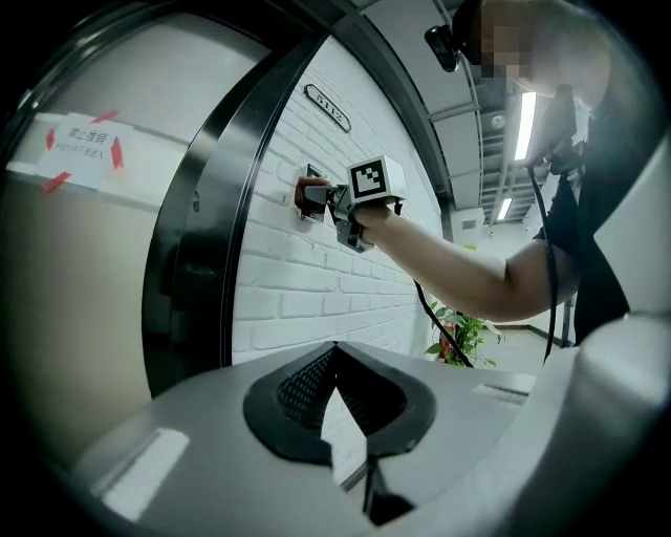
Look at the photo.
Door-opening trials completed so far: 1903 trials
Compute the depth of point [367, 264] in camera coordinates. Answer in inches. approximately 24.1 in
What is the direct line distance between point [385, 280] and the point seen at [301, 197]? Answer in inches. approximately 21.6 in
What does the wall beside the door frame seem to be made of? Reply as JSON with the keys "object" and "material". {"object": "wall", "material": "painted brick"}
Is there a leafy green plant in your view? Yes, there is a leafy green plant in the background.
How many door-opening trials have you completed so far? 1903 trials
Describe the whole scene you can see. You are beside a door with a dark frame, next to a white wall, with a corridor stretching away behind. A person in a dark top is reaching toward a small fixture on the wall with a hand-worn device that has a black-and-white marker cube. A paper notice is taped up on the left, and your own dark gripper is in the foreground.
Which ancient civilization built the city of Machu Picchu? Machu Picchu was built by the Inca civilization.
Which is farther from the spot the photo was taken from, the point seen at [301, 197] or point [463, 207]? point [463, 207]
